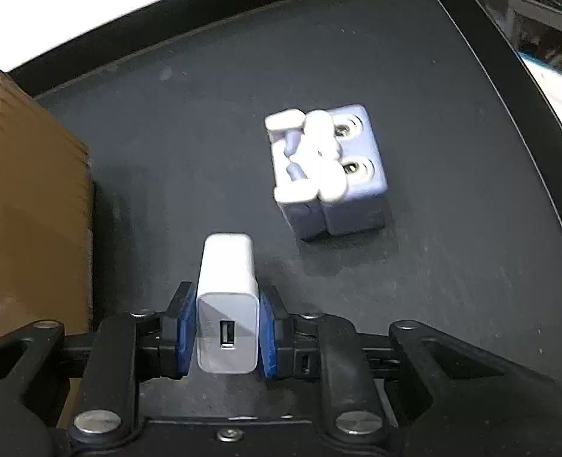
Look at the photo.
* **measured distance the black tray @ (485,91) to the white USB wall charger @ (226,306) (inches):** 7.2
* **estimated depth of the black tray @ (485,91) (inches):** 8.4
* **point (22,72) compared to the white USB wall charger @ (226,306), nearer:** white USB wall charger @ (226,306)
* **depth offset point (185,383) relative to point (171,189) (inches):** -1.8
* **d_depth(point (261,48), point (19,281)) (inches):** 4.2
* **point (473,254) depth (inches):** 7.3
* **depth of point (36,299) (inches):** 6.3
